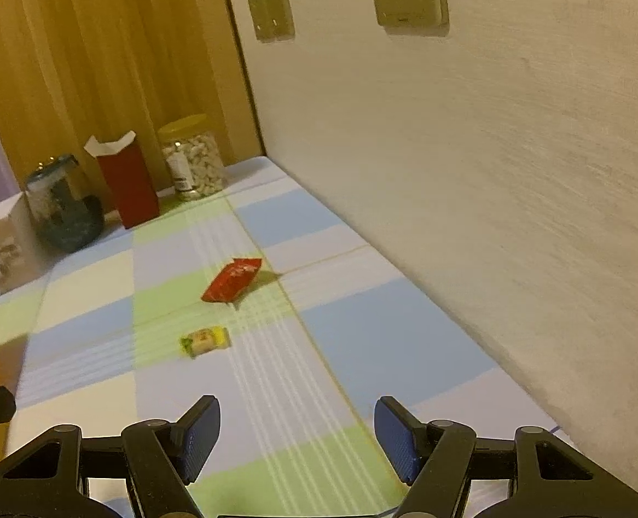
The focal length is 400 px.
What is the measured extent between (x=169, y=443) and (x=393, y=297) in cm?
33.2

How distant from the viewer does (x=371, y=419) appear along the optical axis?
28.5 centimetres

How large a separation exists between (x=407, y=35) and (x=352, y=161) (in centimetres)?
20.0

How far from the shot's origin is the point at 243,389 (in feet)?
1.085

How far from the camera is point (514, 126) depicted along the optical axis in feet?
0.719

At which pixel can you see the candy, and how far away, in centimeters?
(204, 341), 37.4 centimeters

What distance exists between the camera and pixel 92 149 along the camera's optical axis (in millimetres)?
598

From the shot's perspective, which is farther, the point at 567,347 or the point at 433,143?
the point at 433,143

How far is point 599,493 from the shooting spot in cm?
5.3

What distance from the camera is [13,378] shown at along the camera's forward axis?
38.8 cm

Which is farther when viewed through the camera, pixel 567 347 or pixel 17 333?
pixel 17 333

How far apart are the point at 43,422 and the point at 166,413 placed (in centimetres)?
15.1

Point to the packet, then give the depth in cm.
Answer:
(231, 278), 43.0 cm

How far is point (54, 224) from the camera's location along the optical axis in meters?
0.608

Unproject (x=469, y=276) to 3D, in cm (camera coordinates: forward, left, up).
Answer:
(32.2, -12.4, -1.2)

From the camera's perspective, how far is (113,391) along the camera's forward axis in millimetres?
348

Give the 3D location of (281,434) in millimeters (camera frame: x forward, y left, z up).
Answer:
(287, 27, -131)

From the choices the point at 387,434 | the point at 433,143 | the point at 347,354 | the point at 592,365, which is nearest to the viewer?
the point at 387,434

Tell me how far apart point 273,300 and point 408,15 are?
304mm
